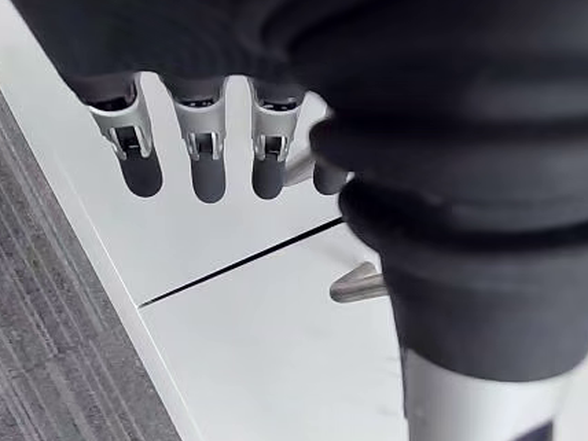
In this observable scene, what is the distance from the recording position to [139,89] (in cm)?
12.5

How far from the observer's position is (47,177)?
542 millimetres

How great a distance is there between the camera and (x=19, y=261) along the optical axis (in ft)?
1.679

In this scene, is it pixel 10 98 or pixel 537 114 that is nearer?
pixel 537 114

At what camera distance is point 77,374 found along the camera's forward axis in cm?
52.5

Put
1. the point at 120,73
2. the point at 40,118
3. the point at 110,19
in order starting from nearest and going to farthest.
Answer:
the point at 110,19, the point at 120,73, the point at 40,118

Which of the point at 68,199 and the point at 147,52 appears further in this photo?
the point at 68,199

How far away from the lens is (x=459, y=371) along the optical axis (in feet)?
0.220

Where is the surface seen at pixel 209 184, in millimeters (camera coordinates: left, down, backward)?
(38, -16, -184)

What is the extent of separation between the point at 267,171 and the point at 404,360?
10.9 cm

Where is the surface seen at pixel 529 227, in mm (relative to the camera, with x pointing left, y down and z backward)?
(-30, 1, -53)

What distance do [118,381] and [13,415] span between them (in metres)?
0.120

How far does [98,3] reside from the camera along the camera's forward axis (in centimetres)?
6.6

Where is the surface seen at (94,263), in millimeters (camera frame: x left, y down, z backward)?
(269, 56, -551)

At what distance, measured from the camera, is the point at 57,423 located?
503mm

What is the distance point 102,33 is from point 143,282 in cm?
40.3

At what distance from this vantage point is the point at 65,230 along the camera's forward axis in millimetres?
546

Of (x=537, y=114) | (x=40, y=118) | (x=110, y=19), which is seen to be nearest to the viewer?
(x=537, y=114)

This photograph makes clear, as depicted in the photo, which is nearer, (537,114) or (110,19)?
(537,114)

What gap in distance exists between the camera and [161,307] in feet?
1.425

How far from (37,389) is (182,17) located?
1.889 ft

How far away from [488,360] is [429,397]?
0.015m
